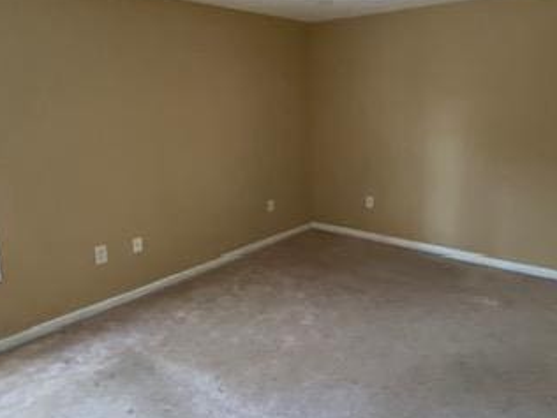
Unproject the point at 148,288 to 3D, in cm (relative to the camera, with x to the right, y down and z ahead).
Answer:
(-100, 61, 376)

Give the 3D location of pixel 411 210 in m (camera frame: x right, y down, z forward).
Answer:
(1.32, 0.01, 4.50)

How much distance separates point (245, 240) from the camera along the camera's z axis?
461 cm

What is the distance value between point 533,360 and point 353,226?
2.57 metres

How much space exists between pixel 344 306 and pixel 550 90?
2335 millimetres

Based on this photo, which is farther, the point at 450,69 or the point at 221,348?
the point at 450,69

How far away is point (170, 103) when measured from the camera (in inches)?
145

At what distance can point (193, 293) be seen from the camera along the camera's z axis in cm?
371

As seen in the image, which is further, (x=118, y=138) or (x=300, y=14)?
(x=300, y=14)

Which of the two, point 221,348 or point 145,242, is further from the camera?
point 145,242

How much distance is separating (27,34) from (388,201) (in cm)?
335

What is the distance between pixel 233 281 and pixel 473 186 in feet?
7.40

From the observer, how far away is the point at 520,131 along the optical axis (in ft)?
12.1

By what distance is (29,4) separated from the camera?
9.29ft

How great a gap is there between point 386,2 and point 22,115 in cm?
292

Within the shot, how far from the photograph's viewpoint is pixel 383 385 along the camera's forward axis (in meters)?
2.49

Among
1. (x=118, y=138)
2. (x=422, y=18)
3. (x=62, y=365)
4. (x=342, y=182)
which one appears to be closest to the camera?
(x=62, y=365)

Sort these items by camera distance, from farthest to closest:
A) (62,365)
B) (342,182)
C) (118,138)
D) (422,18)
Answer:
(342,182), (422,18), (118,138), (62,365)

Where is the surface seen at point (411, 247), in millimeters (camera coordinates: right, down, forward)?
(1333, 372, 4552)

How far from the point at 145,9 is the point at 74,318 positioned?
2249mm

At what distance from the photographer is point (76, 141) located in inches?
125

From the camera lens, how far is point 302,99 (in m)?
4.97

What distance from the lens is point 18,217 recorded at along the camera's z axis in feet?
9.83
